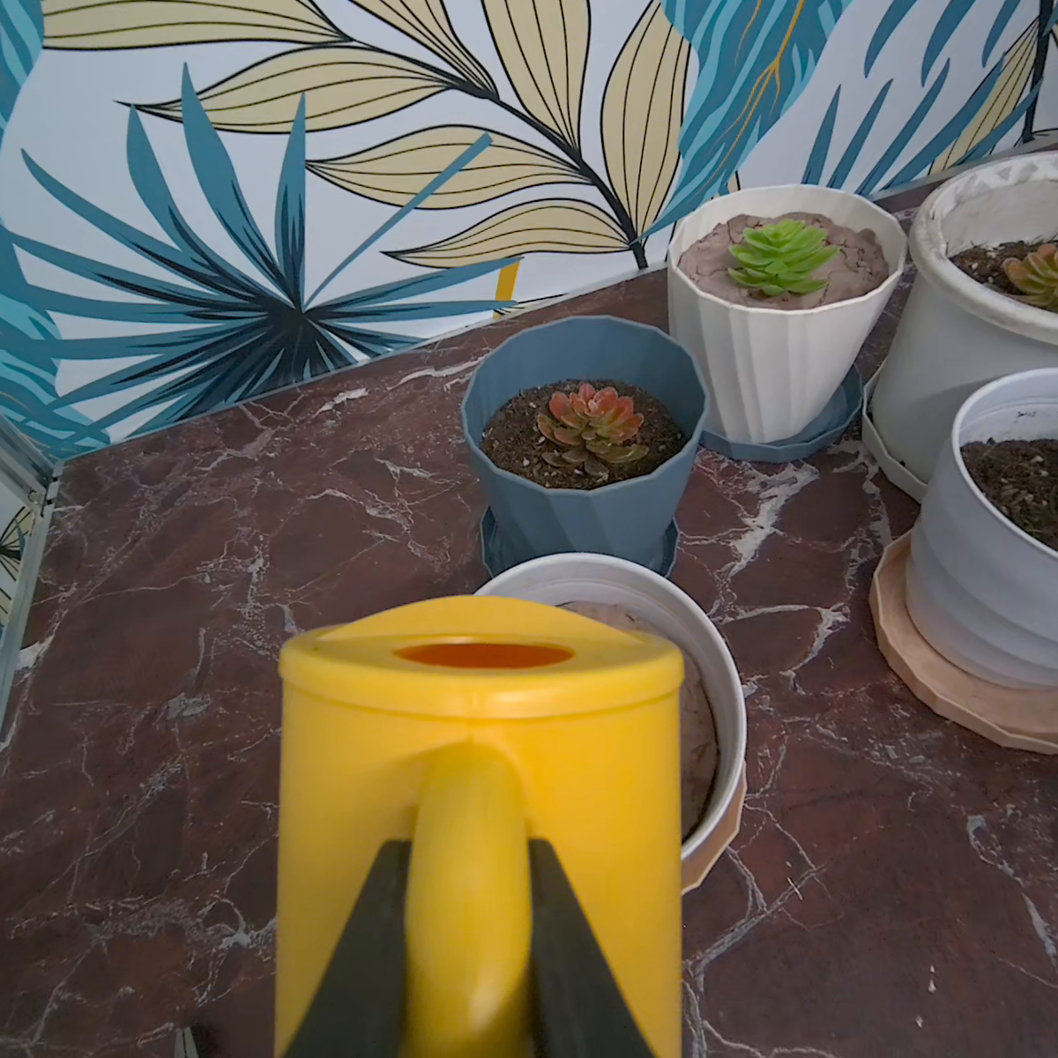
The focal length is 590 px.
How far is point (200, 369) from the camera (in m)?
0.583
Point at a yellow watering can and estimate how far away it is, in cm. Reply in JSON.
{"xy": [478, 853], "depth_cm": 7.7}
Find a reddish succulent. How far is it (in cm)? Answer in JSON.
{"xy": [596, 420], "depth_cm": 34.2}
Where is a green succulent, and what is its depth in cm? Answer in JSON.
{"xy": [784, 251], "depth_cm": 36.9}
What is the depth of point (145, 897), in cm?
34.4
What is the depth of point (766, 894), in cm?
29.4
